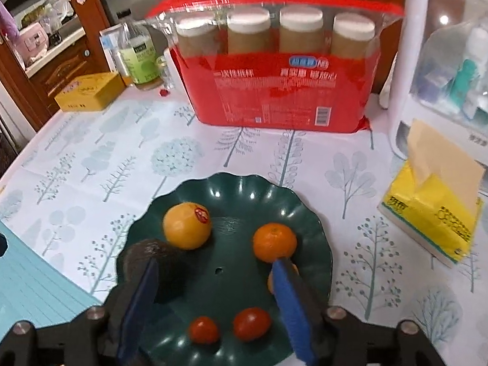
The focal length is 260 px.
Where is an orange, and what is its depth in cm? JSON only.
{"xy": [188, 220], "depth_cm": 27.9}
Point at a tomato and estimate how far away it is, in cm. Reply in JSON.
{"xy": [252, 322], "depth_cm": 22.2}
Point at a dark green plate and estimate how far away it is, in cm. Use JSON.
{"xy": [224, 282], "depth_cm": 27.5}
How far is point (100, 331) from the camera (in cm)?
7.1
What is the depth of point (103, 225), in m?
0.360
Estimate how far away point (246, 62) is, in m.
0.302
